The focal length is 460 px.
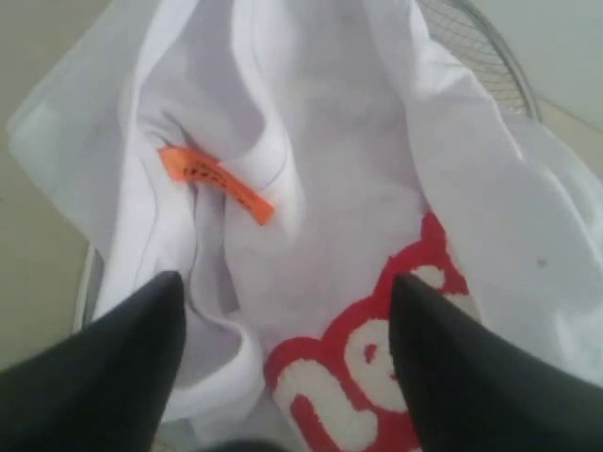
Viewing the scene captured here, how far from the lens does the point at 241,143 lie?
0.19m

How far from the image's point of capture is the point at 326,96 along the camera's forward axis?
0.25 m

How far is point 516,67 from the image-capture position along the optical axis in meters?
0.28

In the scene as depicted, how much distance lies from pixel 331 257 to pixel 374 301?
0.03 m

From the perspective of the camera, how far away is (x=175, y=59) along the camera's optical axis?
188 mm

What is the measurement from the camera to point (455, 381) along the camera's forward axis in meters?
0.08

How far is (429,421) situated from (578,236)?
155 millimetres

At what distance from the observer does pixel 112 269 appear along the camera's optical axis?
0.16m

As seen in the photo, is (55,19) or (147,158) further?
(55,19)

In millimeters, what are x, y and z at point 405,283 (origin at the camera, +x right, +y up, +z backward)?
(25, -19, -109)

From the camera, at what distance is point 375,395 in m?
0.20

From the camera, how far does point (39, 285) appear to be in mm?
229

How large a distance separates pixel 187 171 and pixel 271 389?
0.10 m

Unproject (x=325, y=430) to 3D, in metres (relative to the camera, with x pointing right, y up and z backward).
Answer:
(0.011, -0.095, -0.197)

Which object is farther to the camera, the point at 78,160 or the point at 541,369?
the point at 78,160

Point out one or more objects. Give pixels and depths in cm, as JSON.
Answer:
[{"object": "orange tag", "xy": [215, 184], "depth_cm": 19.8}, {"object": "red lettering", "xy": [377, 349], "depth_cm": 21.3}]

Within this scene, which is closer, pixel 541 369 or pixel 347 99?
pixel 541 369
